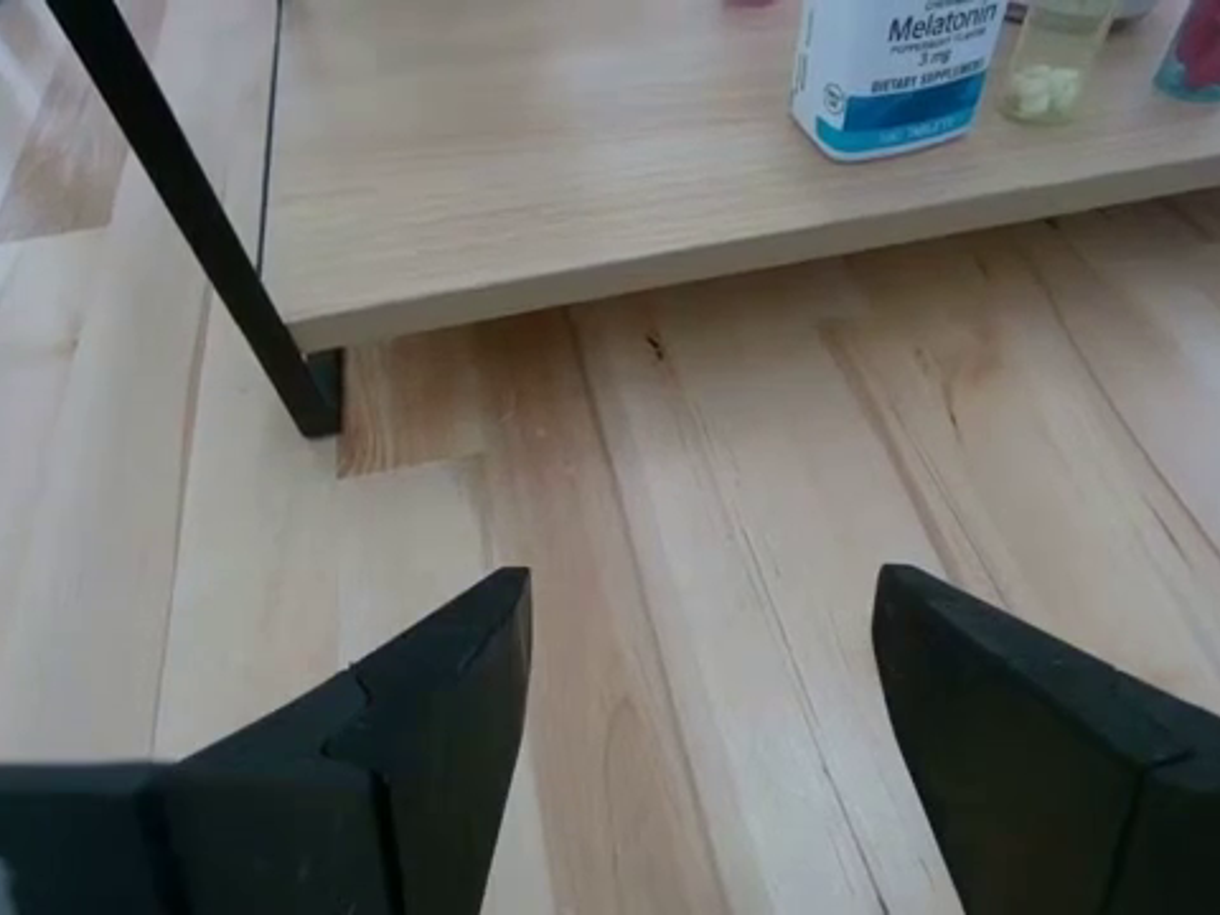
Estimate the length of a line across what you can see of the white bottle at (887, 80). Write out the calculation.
Actual size ≈ 5.1 cm
Edge pixels: (796, 80), (982, 80)
Apparent size = 982 − 796 = 186 px
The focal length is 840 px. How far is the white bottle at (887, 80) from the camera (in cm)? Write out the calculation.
Distance from the camera = focal length × actual size / apparent size = 840 × 5.1 / 186 = 23.0 cm
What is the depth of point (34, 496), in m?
0.24
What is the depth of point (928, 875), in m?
0.17
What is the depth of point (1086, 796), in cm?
6.4
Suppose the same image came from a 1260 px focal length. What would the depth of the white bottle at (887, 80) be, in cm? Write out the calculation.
Distance from the camera = focal length × actual size / apparent size = 1260 × 5.1 / 186 = 34.5 cm
